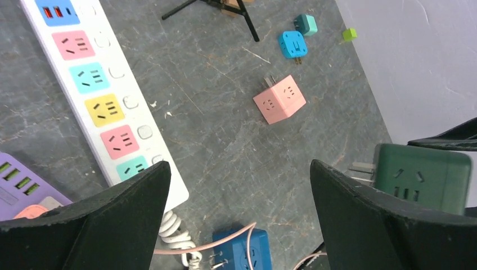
With y measured upward from the image's bottom edge, is the y of the pink cube socket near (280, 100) less than the y of the white power strip?
Yes.
To keep a napkin apart from the white power strip, which side of the photo, left or right, should it be placed on?
Right.
Quick one, camera's view: which side of the pink cube socket is farther from the gripper, left or right?
Right.
Suppose the pink cube socket is rotated so it points at the white power strip. Does it then point left or right in the camera's view?
Left.
